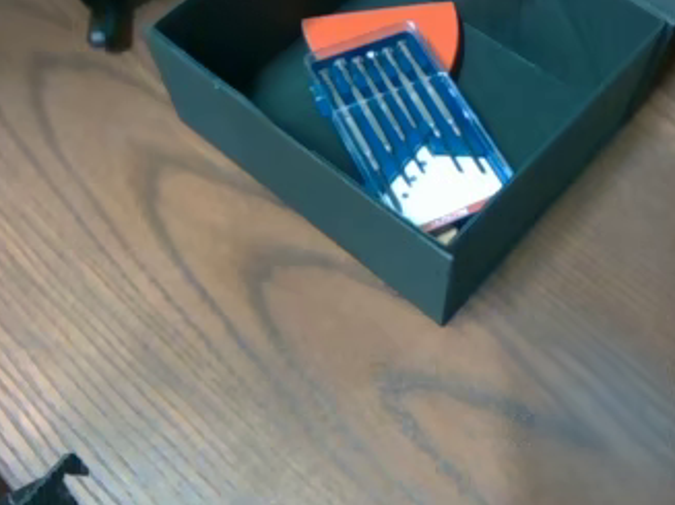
[INFO] the spot at pixel (667, 351) depth (cm): 33
[INFO] viewer distance to the spot at pixel (380, 225) (cm): 30
[INFO] camera range to the spot at pixel (643, 454) (cm): 31
[INFO] the spot at pixel (83, 462) camera depth (cm): 32
